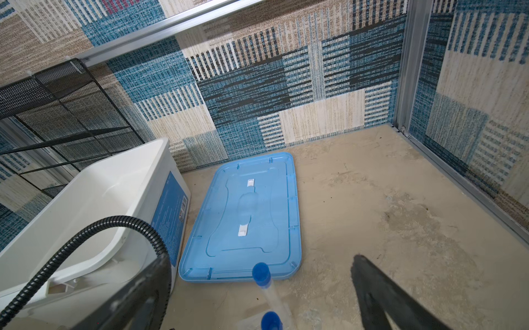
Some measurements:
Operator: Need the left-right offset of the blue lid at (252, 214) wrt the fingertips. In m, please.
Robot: Maybe 0.018 m left.
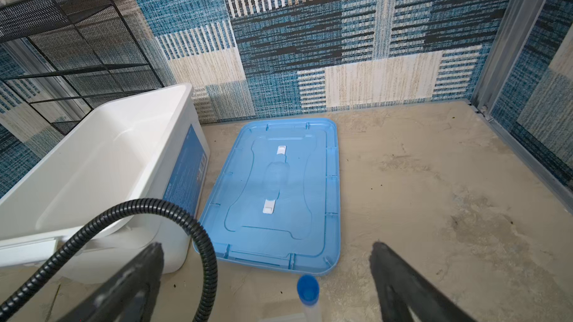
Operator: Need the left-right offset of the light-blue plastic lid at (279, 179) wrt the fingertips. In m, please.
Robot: Maybe 0.029 m right.
